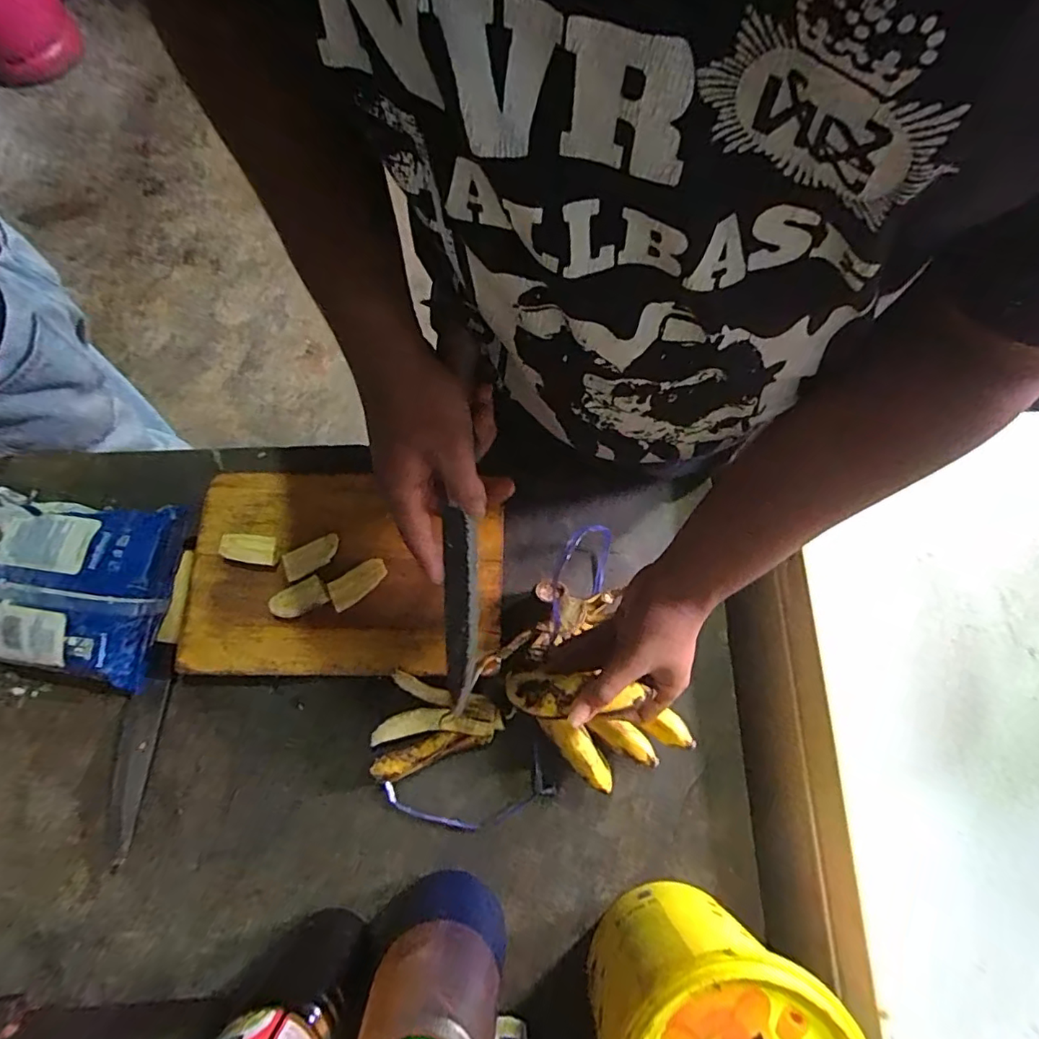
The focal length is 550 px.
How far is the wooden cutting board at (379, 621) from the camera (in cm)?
52.5
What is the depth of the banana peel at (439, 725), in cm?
50.6
